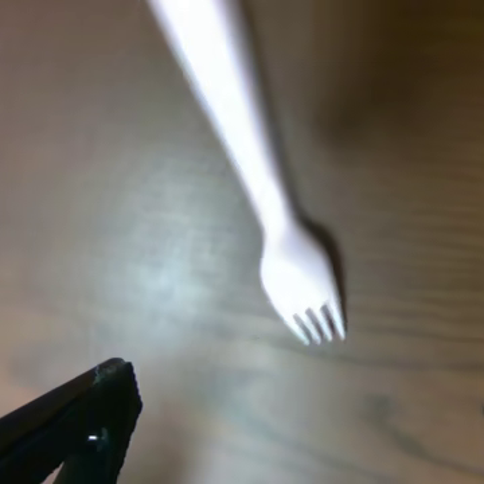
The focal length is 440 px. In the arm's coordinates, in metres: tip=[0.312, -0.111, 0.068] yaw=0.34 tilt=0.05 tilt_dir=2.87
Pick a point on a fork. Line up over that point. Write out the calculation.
Fork: at (272, 229)
Going straight down, the gripper lands at: (318, 249)
Gap right in the image ≈ -0.018 m
Gap up in the image ≈ 0.007 m
Image right, in the arm's axes = (cos(yaw), sin(yaw)) = (cos(0.34), sin(0.34)) = (0.943, 0.333)
Image up, in the arm's axes = (-sin(yaw), cos(yaw)) = (-0.333, 0.943)
Move = gap right × image right + gap up × image up = -0.018 × (0.943, 0.333) + 0.007 × (-0.333, 0.943) = (-0.019, 0.001) m
New position = tip + move = (0.312, -0.111) + (-0.019, 0.001) = (0.293, -0.110) m
Distance to move = √((-0.019)² + 0.001²) = 0.019 m
Lined up before moving (within 0.02 m)? 0.019 < 0.02, so yes
